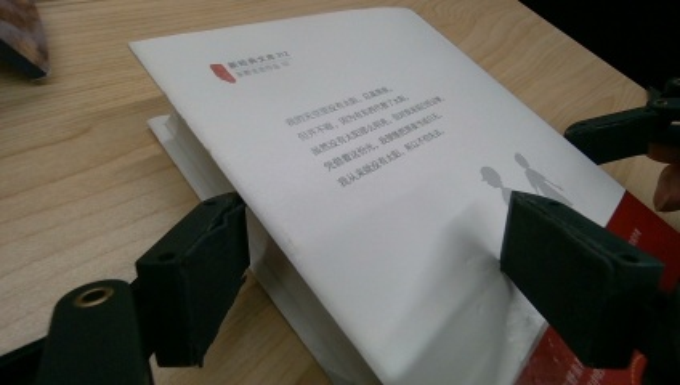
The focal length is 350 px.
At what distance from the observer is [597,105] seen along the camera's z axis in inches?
11.64

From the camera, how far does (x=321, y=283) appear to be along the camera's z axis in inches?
3.00

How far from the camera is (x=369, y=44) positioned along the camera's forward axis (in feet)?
0.490

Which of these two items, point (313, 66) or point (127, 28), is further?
point (127, 28)

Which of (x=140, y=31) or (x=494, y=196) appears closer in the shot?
(x=494, y=196)

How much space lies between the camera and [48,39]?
0.142m

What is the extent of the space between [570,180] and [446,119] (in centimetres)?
5.7

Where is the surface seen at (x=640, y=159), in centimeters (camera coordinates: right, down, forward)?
(22.5, -2.5, 25.8)

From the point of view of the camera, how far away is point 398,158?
105 millimetres

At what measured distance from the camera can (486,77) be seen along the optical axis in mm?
170

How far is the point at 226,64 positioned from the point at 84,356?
8.5cm

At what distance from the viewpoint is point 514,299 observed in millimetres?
91

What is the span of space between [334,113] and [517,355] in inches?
3.21

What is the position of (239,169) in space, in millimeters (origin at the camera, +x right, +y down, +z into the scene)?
(-25, -6, 86)

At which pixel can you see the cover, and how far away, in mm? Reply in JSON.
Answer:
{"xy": [385, 161], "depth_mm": 103}

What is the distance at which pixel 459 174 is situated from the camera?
0.361 feet

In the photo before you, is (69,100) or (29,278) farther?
(69,100)

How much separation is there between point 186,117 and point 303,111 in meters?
0.032
